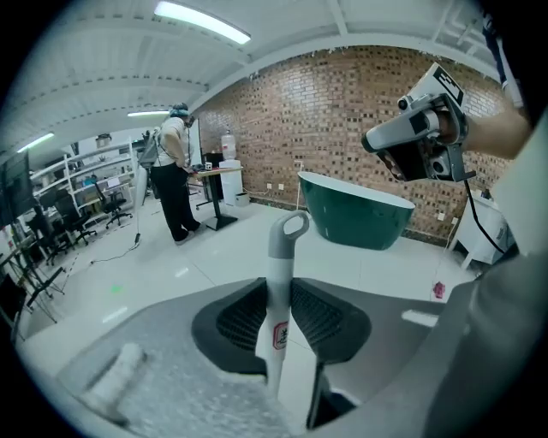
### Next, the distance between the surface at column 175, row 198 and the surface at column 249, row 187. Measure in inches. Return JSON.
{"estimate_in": 58.9}

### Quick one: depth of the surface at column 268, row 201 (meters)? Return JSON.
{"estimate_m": 2.299}

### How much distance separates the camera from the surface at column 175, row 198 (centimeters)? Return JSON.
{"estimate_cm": 110.1}

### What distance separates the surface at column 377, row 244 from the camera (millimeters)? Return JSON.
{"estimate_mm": 1068}

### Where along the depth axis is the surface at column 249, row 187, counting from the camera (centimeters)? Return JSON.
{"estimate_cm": 247.1}

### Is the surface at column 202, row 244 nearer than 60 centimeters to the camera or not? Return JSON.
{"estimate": false}

